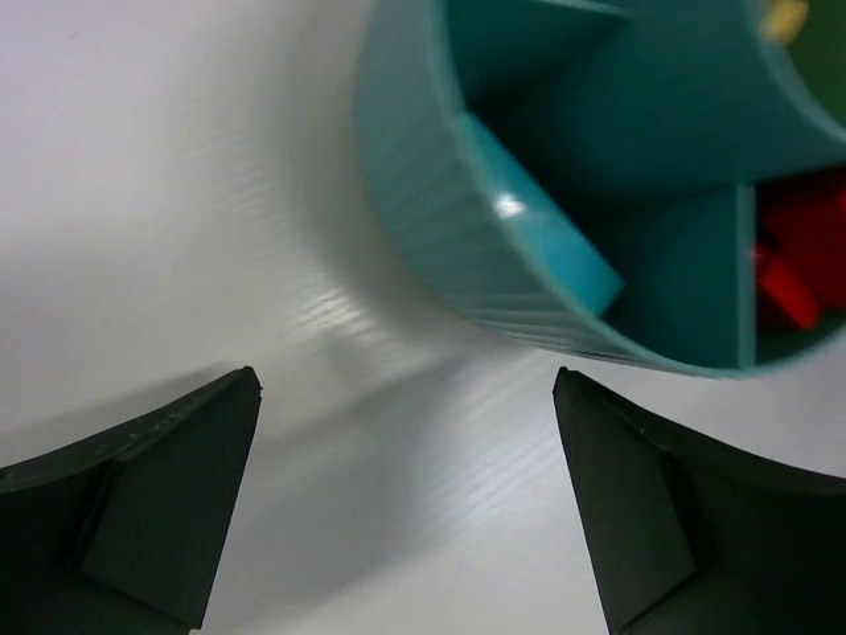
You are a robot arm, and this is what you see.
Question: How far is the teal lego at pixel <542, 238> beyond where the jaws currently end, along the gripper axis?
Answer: 0.7 in

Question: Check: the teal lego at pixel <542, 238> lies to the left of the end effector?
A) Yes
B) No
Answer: B

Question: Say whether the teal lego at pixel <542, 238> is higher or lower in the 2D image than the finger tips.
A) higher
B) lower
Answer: A

